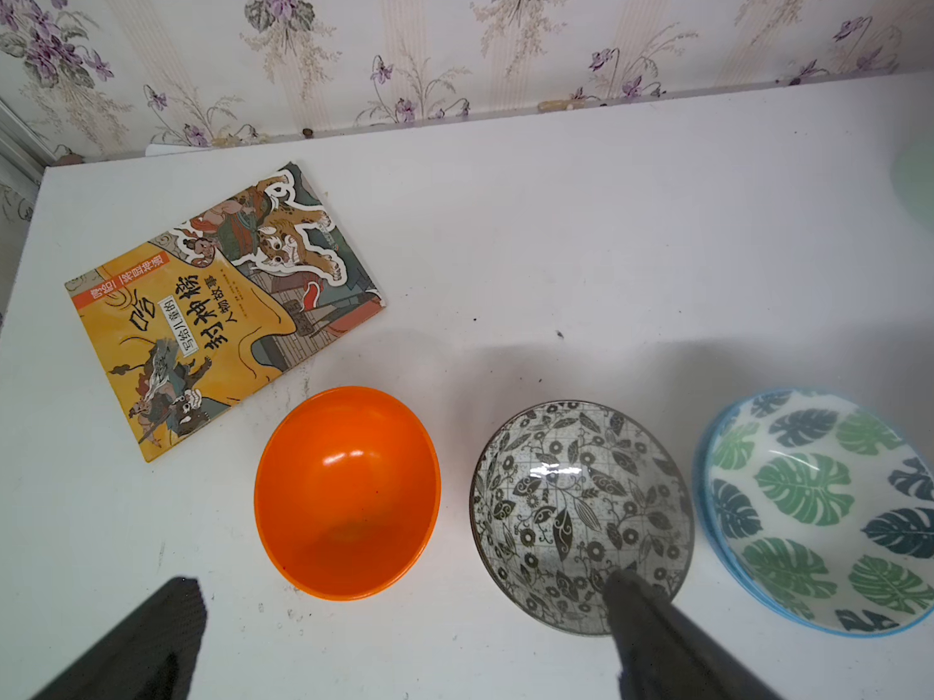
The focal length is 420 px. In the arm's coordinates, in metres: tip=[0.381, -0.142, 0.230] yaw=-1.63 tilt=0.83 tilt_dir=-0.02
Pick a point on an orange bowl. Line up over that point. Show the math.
Orange bowl: pixel (347, 487)
Spot straight below the gripper: (416, 553)
Gap right in the image ≈ -0.049 m
Gap up in the image ≈ 0.036 m
Image right, in the arm's axes = (cos(yaw), sin(yaw)) = (cos(-1.63), sin(-1.63)) = (-0.059, -0.998)
Image up, in the arm's axes = (-sin(yaw), cos(yaw)) = (0.998, -0.059)
Move = gap right × image right + gap up × image up = -0.049 × (-0.059, -0.998) + 0.036 × (0.998, -0.059) = (0.039, 0.047) m
New position = tip + move = (0.381, -0.142) + (0.039, 0.047) = (0.420, -0.095) m
Distance to move = √(0.039² + 0.047²) = 0.061 m
Lined up to begin with (within 0.02 m)? 0.061 ≥ 0.02, so no
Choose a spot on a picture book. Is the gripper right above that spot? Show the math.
Picture book: pixel (243, 289)
Spot straight below the gripper: (416, 553)
Gap right in the image ≈ -0.153 m
Gap up in the image ≈ 0.197 m
Image right, in the arm's axes = (cos(yaw), sin(yaw)) = (cos(-1.63), sin(-1.63)) = (-0.059, -0.998)
Image up, in the arm's axes = (-sin(yaw), cos(yaw)) = (0.998, -0.059)
Move = gap right × image right + gap up × image up = -0.153 × (-0.059, -0.998) + 0.197 × (0.998, -0.059) = (0.206, 0.141) m
New position = tip + move = (0.381, -0.142) + (0.206, 0.141) = (0.587, -0.001) m
Distance to move = √(0.206² + 0.141²) = 0.250 m
Lined up (within 0.02 m)? 0.250 ≥ 0.02, so no
